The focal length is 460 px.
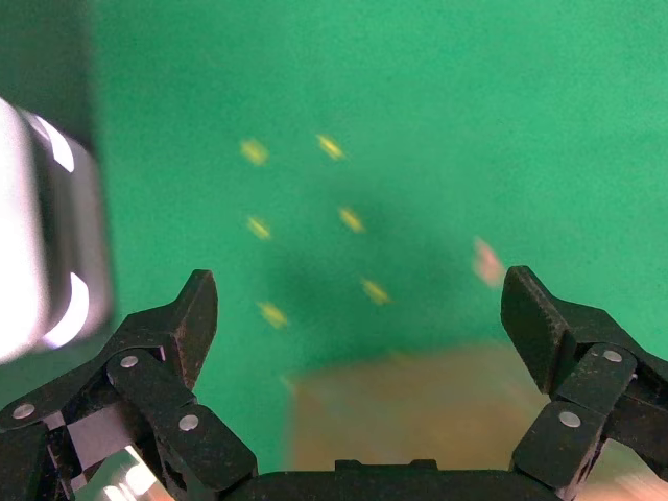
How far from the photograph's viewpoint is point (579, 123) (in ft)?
1.326

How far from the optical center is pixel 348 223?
397mm

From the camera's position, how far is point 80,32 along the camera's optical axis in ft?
1.367

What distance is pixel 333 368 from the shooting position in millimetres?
388

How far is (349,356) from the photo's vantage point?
1.278ft

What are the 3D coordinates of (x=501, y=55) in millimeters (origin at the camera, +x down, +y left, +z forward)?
(-174, -150, 408)

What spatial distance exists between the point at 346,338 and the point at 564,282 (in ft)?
0.641

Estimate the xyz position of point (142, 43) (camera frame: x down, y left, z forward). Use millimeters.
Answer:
(-185, 171, 405)

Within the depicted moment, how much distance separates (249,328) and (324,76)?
0.230 meters

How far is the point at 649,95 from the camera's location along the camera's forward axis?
406 millimetres

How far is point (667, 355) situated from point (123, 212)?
485 millimetres

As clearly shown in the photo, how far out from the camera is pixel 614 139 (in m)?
0.403

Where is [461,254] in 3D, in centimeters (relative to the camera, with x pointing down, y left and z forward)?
(0.3, -11.1, 39.6)

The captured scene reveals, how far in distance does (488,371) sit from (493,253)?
0.330 feet

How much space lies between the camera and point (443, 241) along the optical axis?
1.301ft

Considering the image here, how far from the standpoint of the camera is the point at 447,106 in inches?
15.92

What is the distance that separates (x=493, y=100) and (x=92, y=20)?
0.365 m

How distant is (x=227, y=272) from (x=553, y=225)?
287 mm
